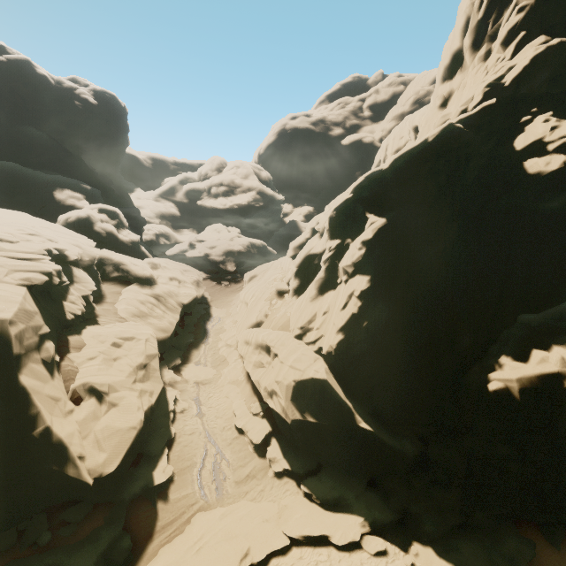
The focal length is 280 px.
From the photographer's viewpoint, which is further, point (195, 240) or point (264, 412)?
point (195, 240)

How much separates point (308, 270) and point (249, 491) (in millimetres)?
15928

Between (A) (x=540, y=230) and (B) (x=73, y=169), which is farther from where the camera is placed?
(B) (x=73, y=169)

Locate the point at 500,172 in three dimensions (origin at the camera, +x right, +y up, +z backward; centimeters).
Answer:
(1134, 575, -1478)

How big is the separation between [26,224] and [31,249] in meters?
4.58

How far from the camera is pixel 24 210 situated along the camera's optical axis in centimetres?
3462

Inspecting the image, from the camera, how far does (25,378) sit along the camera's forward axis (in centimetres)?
1228

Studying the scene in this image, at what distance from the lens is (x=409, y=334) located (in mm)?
14352

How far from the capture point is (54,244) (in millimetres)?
20547

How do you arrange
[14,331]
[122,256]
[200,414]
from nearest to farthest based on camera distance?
[14,331], [200,414], [122,256]

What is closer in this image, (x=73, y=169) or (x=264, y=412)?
(x=264, y=412)

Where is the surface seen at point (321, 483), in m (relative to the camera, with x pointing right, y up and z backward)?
(2.05, -10.68, -15.09)

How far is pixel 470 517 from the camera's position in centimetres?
1292

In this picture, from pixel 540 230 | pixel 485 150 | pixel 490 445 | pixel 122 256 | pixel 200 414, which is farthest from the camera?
pixel 122 256

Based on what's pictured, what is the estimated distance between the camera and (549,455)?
1088 centimetres

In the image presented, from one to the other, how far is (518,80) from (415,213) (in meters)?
9.77

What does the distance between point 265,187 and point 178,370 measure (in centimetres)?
5684

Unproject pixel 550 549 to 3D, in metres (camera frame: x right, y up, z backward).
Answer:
(11.02, -10.98, -11.66)

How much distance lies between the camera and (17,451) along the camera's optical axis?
11.0 metres

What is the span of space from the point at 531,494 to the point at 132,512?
17.0 metres

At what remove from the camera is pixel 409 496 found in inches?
554

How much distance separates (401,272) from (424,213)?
11.6ft

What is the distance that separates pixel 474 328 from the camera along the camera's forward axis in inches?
534
